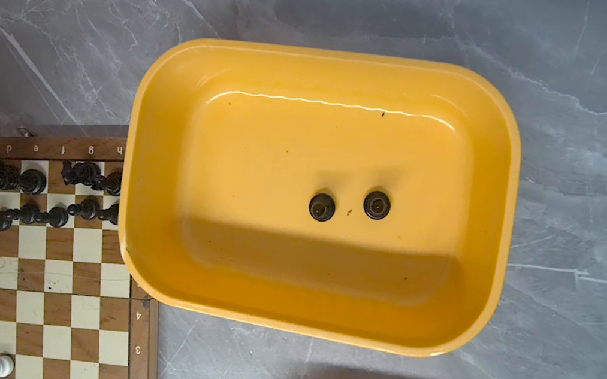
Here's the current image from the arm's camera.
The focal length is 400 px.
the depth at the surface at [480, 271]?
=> 25.3 centimetres
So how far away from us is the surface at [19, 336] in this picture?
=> 33.7 centimetres
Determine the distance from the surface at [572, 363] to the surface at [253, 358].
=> 23.4 centimetres
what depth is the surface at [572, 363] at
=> 28.3 centimetres
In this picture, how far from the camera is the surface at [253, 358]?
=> 32.0 centimetres
